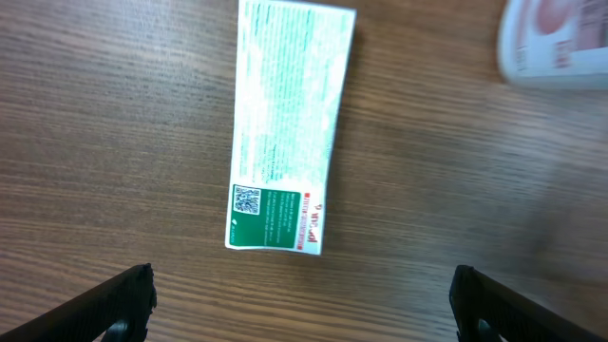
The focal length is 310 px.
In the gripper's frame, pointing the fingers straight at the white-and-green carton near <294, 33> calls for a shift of 0.4 centimeters to the left and 6.7 centimeters up.
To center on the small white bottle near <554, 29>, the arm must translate right.
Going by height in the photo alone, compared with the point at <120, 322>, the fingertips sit higher.
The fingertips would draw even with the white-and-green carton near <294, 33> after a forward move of 7.9 centimeters.
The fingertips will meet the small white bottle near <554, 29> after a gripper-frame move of 9.5 centimeters to the right, 7.0 centimeters up and 5.7 centimeters forward.
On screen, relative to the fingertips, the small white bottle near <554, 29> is higher.
